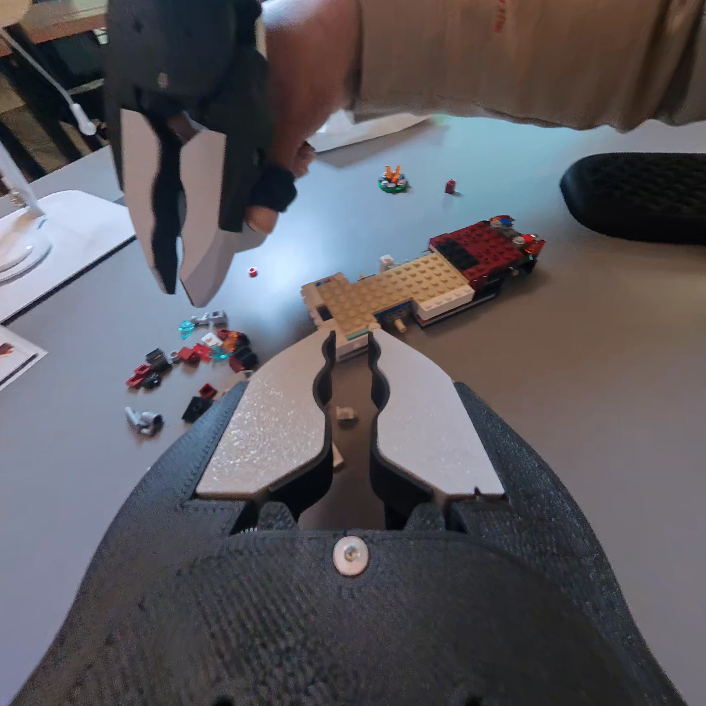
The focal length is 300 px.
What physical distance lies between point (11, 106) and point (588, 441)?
14.519 ft

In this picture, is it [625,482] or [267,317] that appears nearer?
[625,482]

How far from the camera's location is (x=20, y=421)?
190 millimetres

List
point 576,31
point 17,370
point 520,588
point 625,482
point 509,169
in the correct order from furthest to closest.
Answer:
point 509,169, point 17,370, point 576,31, point 625,482, point 520,588

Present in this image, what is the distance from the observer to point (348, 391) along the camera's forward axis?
19.0 centimetres

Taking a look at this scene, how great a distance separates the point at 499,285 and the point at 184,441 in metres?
0.23

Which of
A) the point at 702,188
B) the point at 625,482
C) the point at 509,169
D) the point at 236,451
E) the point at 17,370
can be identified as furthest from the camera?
the point at 509,169

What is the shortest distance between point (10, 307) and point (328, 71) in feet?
1.00

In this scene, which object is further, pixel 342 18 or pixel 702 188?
pixel 702 188

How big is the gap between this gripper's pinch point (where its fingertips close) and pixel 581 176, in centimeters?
30.4

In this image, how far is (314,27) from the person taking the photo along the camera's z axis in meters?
0.15

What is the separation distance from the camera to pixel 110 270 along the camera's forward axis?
0.891ft

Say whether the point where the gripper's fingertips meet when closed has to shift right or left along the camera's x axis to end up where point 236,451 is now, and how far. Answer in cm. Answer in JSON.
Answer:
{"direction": "left", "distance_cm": 2.8}

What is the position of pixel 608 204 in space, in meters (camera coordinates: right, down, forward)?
(0.220, -0.128, 0.255)

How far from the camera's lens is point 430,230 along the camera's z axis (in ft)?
0.92

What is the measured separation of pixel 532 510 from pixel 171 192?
0.21 meters

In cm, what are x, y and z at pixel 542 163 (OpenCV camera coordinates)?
(21.6, -21.6, 33.7)

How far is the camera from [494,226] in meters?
0.23

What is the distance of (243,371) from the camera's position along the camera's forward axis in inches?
7.64

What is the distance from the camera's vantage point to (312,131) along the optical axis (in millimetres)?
183

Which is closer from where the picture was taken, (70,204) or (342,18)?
(342,18)

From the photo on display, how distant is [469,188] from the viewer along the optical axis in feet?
1.04

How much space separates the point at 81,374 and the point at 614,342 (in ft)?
1.20

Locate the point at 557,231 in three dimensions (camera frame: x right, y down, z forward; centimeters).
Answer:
(18.5, -10.9, 26.7)

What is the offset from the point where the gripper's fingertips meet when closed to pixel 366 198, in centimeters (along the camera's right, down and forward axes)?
(1.5, -15.7, 17.3)

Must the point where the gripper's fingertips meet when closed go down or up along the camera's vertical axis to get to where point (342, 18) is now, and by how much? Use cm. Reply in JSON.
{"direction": "up", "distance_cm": 17.2}

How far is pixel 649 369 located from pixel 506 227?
0.435 feet
